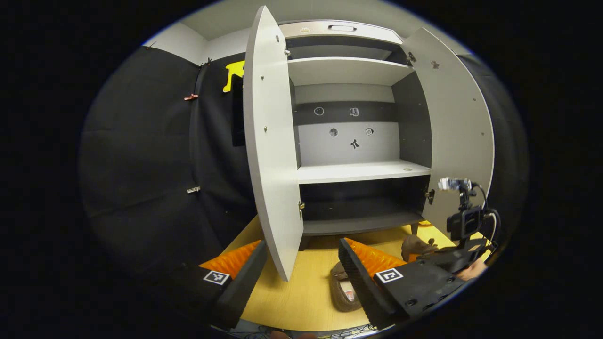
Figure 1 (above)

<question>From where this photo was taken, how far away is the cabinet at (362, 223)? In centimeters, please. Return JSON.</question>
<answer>{"value_cm": 47.7}</answer>
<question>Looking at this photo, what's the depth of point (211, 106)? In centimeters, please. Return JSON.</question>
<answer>{"value_cm": 81.0}</answer>
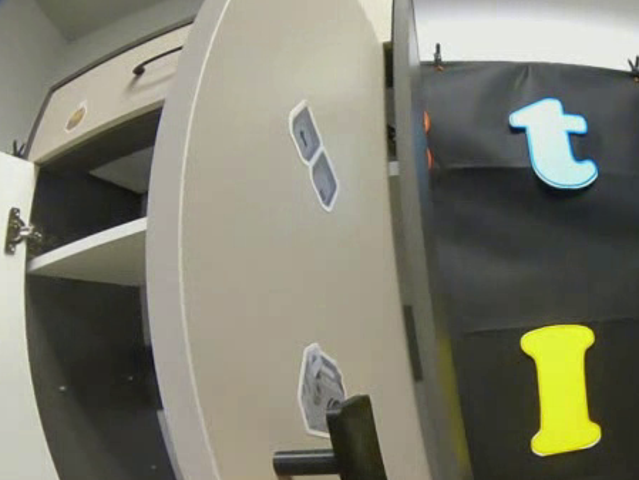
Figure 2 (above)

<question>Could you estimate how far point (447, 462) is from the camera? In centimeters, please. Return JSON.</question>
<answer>{"value_cm": 30.4}</answer>
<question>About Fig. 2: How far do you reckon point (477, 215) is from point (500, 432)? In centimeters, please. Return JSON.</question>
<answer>{"value_cm": 53.6}</answer>
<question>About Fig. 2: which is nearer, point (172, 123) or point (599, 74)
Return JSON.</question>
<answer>{"value": "point (172, 123)"}</answer>
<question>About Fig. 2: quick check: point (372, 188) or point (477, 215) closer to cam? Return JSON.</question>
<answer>{"value": "point (372, 188)"}</answer>
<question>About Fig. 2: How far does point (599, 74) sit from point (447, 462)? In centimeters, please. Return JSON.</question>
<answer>{"value_cm": 120.7}</answer>
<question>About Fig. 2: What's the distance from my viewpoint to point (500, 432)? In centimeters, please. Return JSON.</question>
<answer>{"value_cm": 81.4}</answer>
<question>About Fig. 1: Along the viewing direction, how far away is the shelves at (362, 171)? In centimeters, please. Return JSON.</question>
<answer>{"value_cm": 47.1}</answer>
